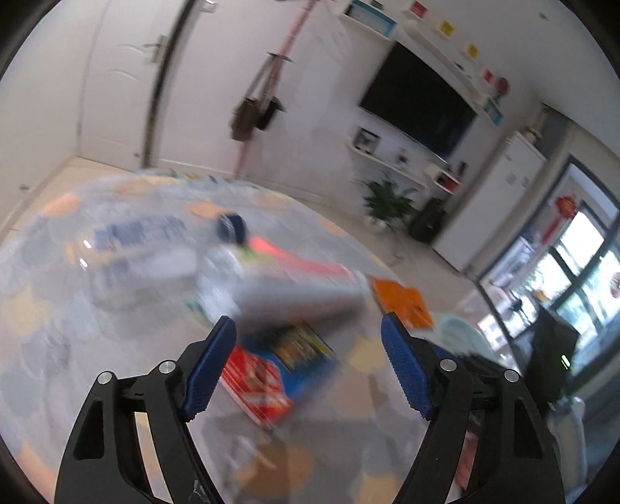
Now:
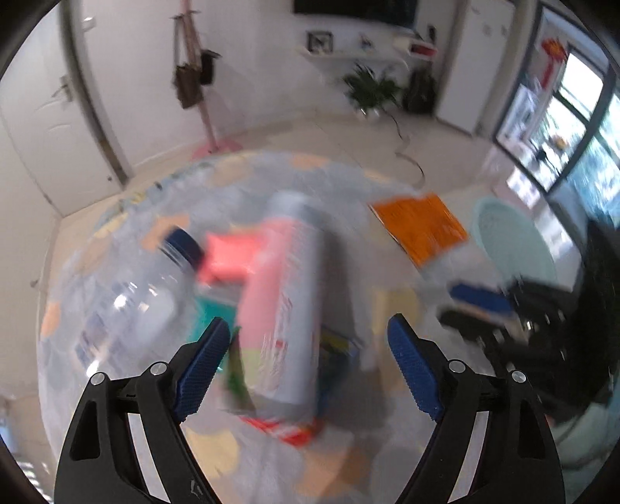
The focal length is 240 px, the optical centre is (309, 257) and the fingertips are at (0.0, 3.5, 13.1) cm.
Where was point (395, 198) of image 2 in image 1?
[388, 279]
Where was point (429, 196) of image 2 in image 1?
[412, 289]
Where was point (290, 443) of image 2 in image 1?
[257, 415]
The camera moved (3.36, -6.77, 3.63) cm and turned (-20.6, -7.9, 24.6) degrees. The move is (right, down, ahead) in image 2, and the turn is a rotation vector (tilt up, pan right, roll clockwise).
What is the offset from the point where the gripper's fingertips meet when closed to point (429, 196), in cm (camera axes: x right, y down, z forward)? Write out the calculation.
Match in image 1: (412, 289)
Lens distortion: too large to triangulate
Depth ≈ 25.5 cm
Right of the camera ≈ 14.4 cm
Down from the camera ≈ -7.3 cm
From the fingertips = (right, down, depth) − fingertips = (14.4, -7.3, 25.5) − (0.0, 3.5, 13.1) = (14.4, -10.8, 12.4) cm
Between the fingers? no
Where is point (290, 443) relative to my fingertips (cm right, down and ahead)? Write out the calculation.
Match in image 1: (257, 415)
Lens distortion: too large to triangulate
Depth ≈ 11.5 cm
Right of the camera ≈ -1.2 cm
Down from the camera ≈ 11.6 cm
From the fingertips = (right, down, depth) − fingertips = (-1.2, 11.6, 11.5) − (0.0, 3.5, 13.1) = (-1.2, 8.1, -1.6) cm
Between the fingers? no
